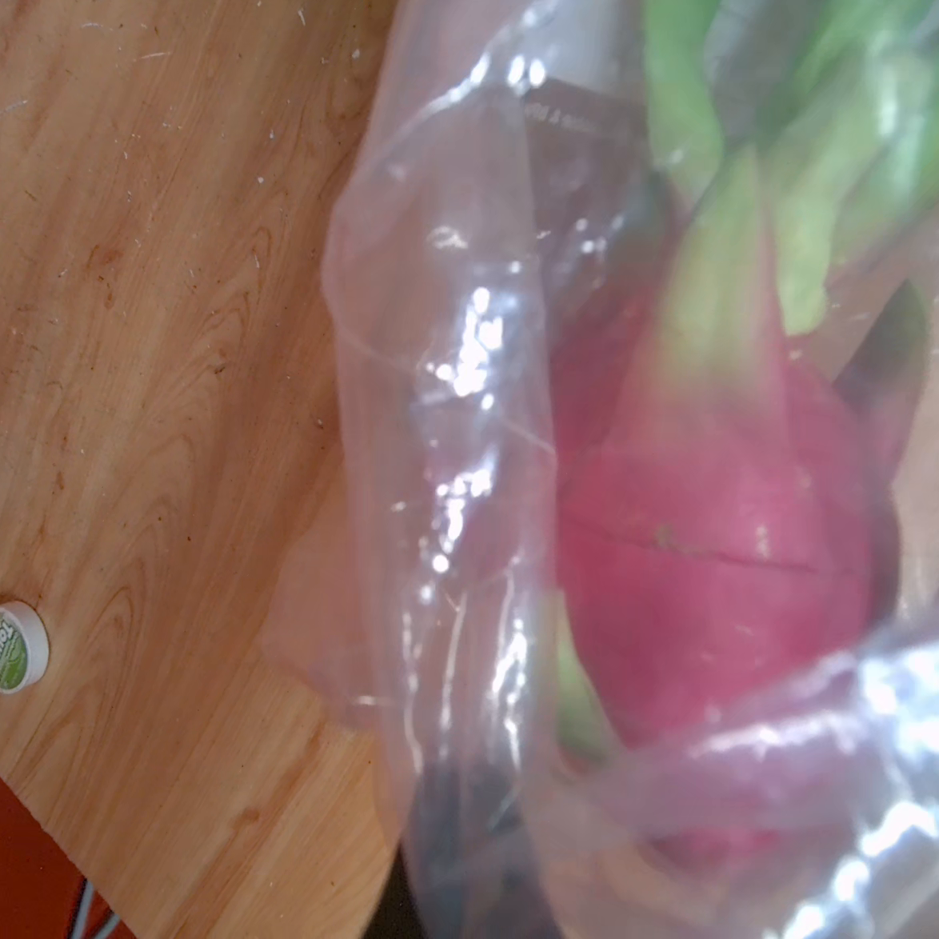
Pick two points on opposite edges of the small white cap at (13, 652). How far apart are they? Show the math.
Physical size ≈ 4.5 cm
Opposite edges: (1, 605), (22, 688)
Size in the image = √((22 - 1)² + (688 - 605)²) = 86 px
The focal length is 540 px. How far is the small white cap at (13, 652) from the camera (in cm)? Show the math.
Depth = focal length · physical size / size in the image = 540 · 4.5 / 86 = 28.3 cm
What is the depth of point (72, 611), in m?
0.294
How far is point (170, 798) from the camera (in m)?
0.281
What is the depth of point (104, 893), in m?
0.302
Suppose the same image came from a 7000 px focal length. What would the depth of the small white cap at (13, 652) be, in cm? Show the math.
Depth = focal length · physical size / size in the image = 7000 · 4.5 / 86 = 366.3 cm
